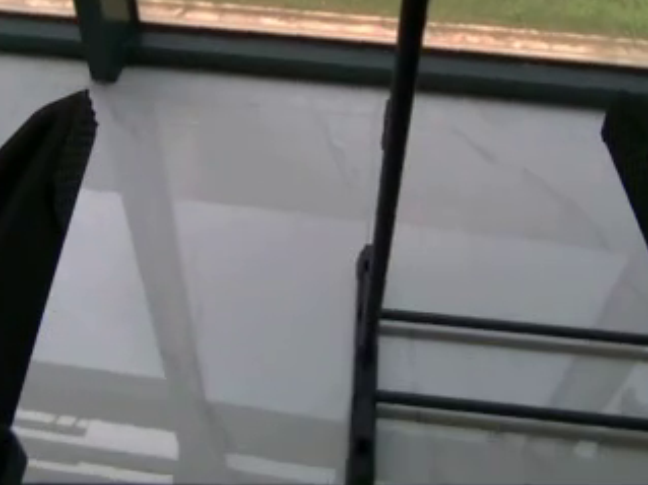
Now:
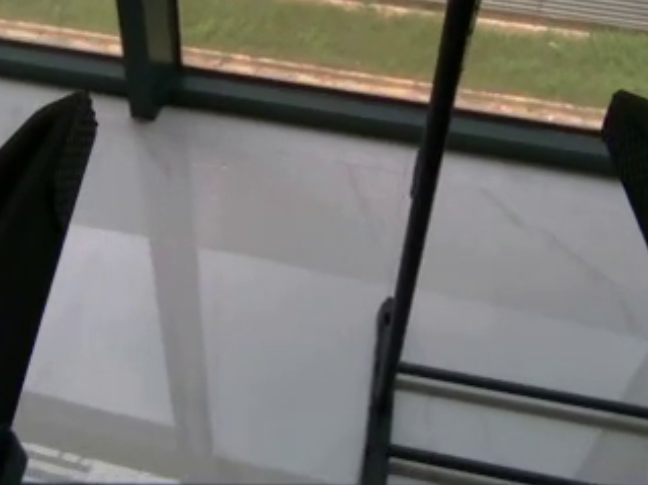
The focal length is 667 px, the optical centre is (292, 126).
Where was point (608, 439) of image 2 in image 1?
[583, 357]
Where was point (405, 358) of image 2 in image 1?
[386, 304]
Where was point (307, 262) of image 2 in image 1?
[283, 209]
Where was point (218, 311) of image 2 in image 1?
[197, 265]
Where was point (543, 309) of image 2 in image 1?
[517, 237]
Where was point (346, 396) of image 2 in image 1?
[329, 337]
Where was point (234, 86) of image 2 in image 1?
[196, 40]
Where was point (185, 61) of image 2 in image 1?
[144, 16]
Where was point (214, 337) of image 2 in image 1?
[195, 291]
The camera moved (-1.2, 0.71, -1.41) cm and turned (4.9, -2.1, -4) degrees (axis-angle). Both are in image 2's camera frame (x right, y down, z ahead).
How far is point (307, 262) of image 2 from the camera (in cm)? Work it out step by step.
Same point in image 1: (283, 209)
Lens distortion: small
Without the rotation = (283, 209) rotated by (-4.9, 2.1, 4) degrees = (300, 268)
Parallax in x = 300 − 307 = -7 px, too small to triangulate
Depth ≈ 109.7 cm
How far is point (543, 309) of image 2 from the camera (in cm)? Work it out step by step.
Same point in image 1: (517, 237)
Lens distortion: small
Without the rotation = (517, 237) rotated by (-4.9, 2.1, 4) degrees = (539, 315)
Parallax in y = 315 − 309 = 6 px, too small to triangulate
Depth ≈ 105.8 cm
